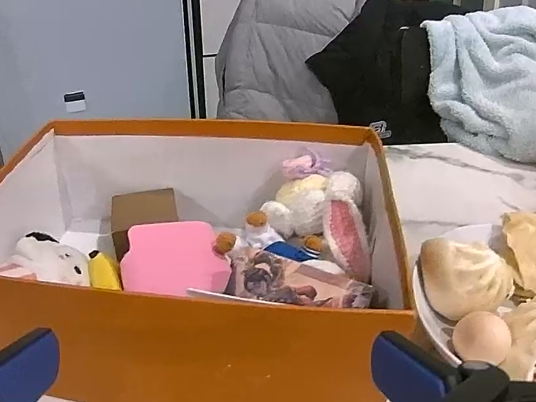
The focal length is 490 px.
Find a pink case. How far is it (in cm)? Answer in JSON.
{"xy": [174, 264], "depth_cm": 35.4}
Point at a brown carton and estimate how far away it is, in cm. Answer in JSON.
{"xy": [145, 206], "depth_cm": 43.3}
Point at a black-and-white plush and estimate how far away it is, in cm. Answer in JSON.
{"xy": [51, 261], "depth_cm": 34.1}
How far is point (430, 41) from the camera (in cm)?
64.4
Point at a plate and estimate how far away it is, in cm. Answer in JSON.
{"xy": [434, 332], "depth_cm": 31.4}
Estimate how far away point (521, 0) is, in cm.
94.8
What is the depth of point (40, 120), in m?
1.906
